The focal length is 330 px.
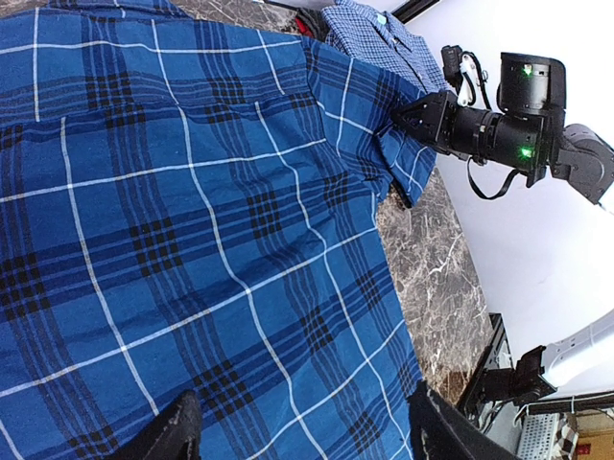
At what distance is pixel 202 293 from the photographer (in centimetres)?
24.2

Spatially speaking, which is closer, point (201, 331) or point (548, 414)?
point (201, 331)

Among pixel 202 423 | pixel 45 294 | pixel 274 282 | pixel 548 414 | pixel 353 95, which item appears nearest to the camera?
pixel 202 423

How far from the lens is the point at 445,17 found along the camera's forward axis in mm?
566

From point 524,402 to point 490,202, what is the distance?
0.412 meters

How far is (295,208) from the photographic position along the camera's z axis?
1.084ft

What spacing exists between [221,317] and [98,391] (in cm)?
10.8

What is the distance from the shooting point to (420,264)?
0.469m

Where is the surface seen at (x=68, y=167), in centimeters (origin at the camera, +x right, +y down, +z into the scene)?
(-16.9, -4.7, 19.9)

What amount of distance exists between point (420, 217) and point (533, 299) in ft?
1.272

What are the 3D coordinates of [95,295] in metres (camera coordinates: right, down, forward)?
(-0.137, 0.044, 0.191)

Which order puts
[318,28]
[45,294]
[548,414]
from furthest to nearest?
[548,414] > [318,28] > [45,294]

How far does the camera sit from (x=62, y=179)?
7.65 inches

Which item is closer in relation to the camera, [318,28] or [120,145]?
[120,145]

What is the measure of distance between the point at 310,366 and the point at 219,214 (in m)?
0.156

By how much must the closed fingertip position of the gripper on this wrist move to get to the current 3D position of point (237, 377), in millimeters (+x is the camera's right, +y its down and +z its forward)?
(-50, 59, 142)

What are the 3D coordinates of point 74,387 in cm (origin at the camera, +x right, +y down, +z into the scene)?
(-14.4, 10.0, 16.0)

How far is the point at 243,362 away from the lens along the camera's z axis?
9.54 inches

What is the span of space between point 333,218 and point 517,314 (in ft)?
1.922

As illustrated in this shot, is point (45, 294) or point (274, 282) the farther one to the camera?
point (274, 282)

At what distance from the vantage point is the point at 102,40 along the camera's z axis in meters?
0.224

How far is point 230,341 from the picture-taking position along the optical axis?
24.2 centimetres

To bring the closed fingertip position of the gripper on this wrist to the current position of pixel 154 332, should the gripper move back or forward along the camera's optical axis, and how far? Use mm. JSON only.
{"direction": "forward", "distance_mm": 116}

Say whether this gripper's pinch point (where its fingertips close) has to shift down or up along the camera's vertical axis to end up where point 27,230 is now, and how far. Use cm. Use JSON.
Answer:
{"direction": "up", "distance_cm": 5.4}

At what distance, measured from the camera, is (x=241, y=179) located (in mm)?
300

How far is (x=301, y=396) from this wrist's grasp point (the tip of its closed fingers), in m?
0.192

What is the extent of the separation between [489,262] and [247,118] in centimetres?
62.1
